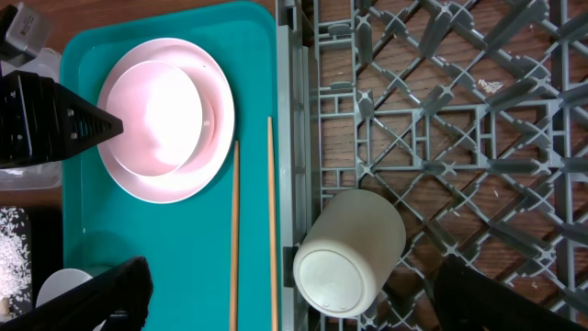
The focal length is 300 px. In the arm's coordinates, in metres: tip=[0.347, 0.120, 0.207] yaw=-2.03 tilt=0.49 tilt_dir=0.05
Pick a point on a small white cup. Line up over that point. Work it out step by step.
Small white cup: pixel (349, 253)
Where the gripper would land: (336, 210)
Offset right in the picture ≈ 0.013 m
Offset up in the picture ≈ -0.020 m
Picture right, in the arm's axes = (cos(yaw), sin(yaw)) = (cos(-2.03), sin(-2.03)) = (-0.443, -0.896)
Picture up, in the arm's axes = (-sin(yaw), cos(yaw)) = (0.896, -0.443)
Move = offset right * picture right + offset up * picture up = 0.013 * (-0.443, -0.896) + (-0.020) * (0.896, -0.443) = (-0.024, -0.003) m
Target = tip + move = (0.347, 0.120) + (-0.024, -0.003) = (0.323, 0.117) m
Length of the move = sqrt((-0.024)^2 + (-0.003)^2) = 0.024 m
Lined up already (within 0.02 m)? 0.024 >= 0.02, so no
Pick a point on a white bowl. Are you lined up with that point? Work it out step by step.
White bowl: pixel (162, 116)
Where the gripper would land: (336, 210)
Offset right in the picture ≈ -0.212 m
Offset up in the picture ≈ 0.088 m
Picture right, in the arm's axes = (cos(yaw), sin(yaw)) = (cos(-2.03), sin(-2.03)) = (-0.443, -0.896)
Picture up, in the arm's axes = (-sin(yaw), cos(yaw)) = (0.896, -0.443)
Move = offset right * picture right + offset up * picture up = -0.212 * (-0.443, -0.896) + 0.088 * (0.896, -0.443) = (0.173, 0.151) m
Target = tip + move = (0.347, 0.120) + (0.173, 0.151) = (0.520, 0.271) m
Length of the move = sqrt(0.173^2 + 0.151^2) = 0.230 m
Lined up (within 0.02 m)? 0.230 >= 0.02, so no
